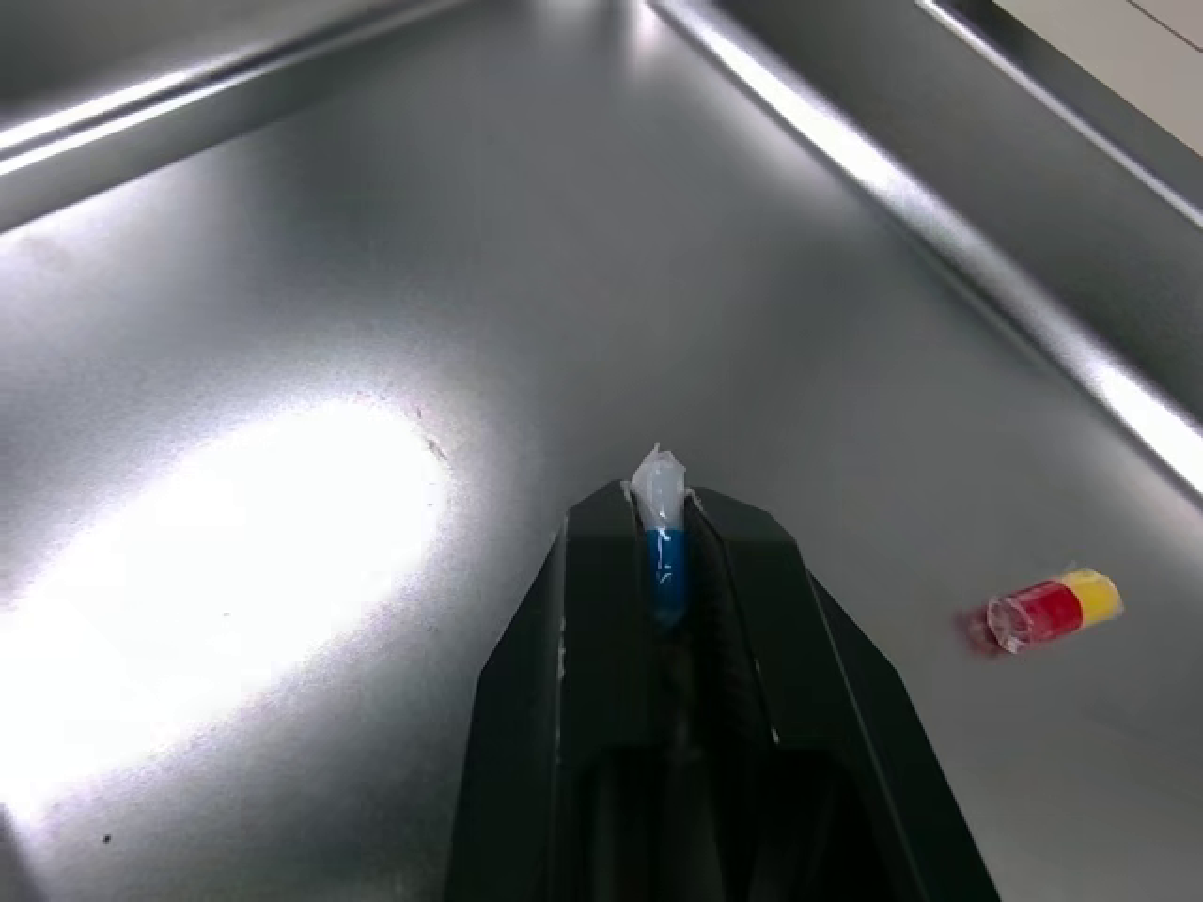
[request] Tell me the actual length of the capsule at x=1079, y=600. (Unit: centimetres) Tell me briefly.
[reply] 2.0 centimetres or so.
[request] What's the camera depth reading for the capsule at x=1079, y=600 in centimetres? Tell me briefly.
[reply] Maybe 10.3 centimetres.
